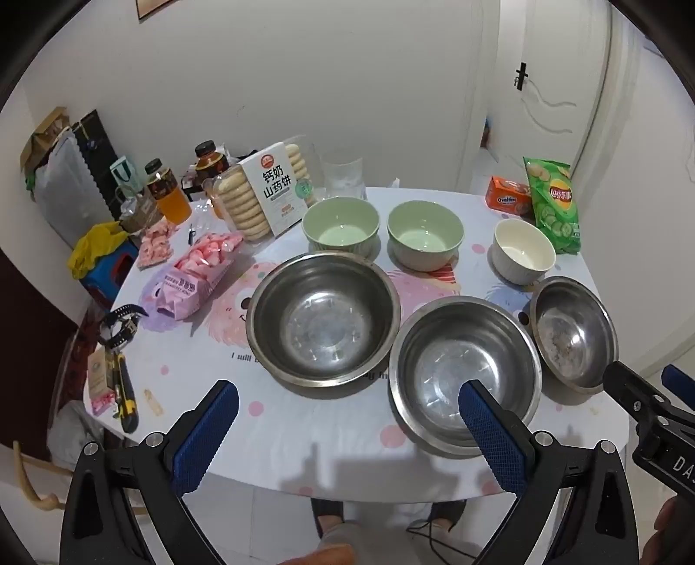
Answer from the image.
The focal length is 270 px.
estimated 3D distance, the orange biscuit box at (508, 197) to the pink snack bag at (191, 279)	22.6in.
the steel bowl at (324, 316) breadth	7.2in.
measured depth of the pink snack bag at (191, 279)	13.1in.
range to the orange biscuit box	17.0in.
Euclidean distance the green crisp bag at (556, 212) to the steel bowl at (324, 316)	17.5in.
